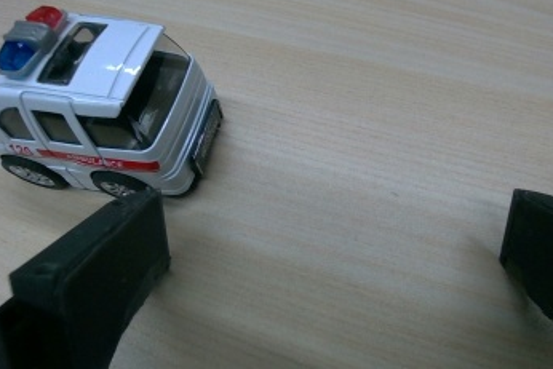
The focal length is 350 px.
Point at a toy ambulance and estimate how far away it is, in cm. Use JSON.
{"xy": [96, 109], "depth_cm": 7.5}
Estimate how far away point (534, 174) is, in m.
0.109
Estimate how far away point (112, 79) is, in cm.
7.7
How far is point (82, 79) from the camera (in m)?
0.077
